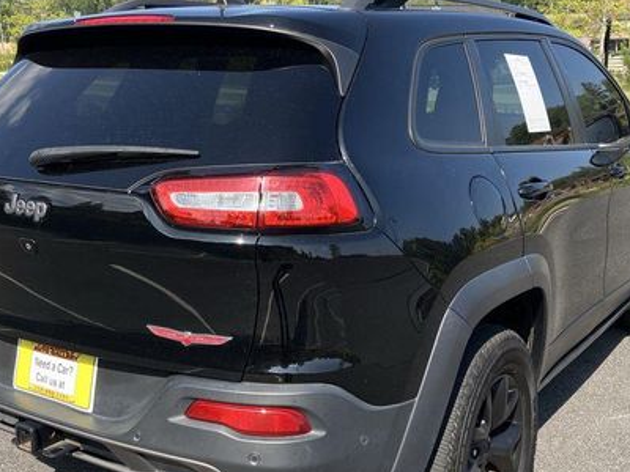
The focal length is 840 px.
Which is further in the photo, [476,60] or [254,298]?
[476,60]

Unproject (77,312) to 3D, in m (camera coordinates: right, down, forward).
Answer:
(-0.67, 0.21, 2.34)

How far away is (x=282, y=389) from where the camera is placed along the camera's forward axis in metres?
2.07

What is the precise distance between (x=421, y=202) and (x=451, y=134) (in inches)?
16.3

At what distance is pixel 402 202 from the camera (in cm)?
225

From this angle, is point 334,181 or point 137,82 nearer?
point 334,181

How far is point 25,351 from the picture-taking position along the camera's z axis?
8.24ft

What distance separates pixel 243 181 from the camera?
2074 millimetres

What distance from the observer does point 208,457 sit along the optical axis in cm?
212

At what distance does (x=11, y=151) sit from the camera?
8.40 feet

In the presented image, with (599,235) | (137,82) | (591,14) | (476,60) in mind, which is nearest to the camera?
(137,82)

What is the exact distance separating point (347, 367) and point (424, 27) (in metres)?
1.19

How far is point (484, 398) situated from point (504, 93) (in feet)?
3.75

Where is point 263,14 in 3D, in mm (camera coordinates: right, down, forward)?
(-148, -638, 2411)

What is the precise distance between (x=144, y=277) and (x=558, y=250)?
1.67 meters

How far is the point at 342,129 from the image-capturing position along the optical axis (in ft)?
7.21

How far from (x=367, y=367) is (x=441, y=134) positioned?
0.82m

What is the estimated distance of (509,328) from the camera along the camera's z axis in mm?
3002

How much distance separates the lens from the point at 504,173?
9.22 ft

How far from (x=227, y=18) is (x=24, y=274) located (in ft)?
3.14

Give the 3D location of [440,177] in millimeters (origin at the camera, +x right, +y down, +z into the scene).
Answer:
(362, -171, 2436)

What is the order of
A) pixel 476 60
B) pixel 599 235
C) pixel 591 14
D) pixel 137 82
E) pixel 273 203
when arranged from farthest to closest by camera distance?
pixel 591 14
pixel 599 235
pixel 476 60
pixel 137 82
pixel 273 203

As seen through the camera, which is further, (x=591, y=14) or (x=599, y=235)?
(x=591, y=14)
